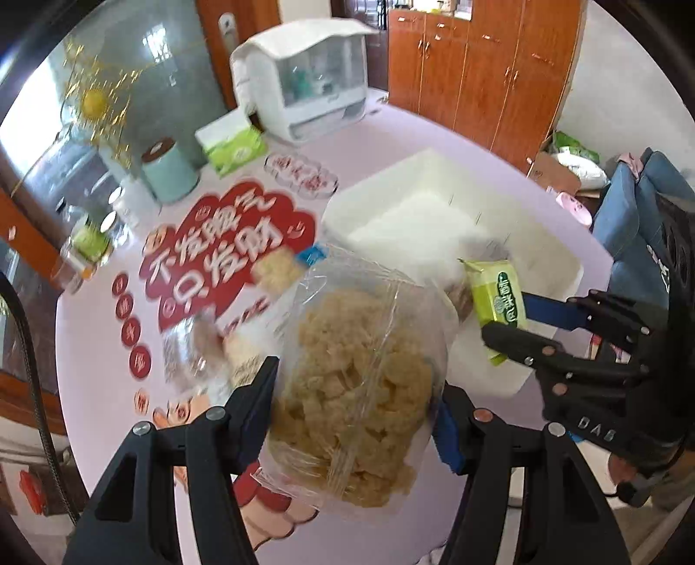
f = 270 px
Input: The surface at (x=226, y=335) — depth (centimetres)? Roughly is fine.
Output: 35 centimetres
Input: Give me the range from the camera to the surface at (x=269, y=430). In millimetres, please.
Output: 87 millimetres
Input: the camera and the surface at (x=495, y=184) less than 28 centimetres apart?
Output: No
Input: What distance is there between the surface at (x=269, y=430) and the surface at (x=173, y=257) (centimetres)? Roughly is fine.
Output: 46 centimetres
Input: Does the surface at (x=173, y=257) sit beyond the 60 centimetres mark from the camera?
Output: No
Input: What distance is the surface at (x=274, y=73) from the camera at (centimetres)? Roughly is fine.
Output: 37 centimetres
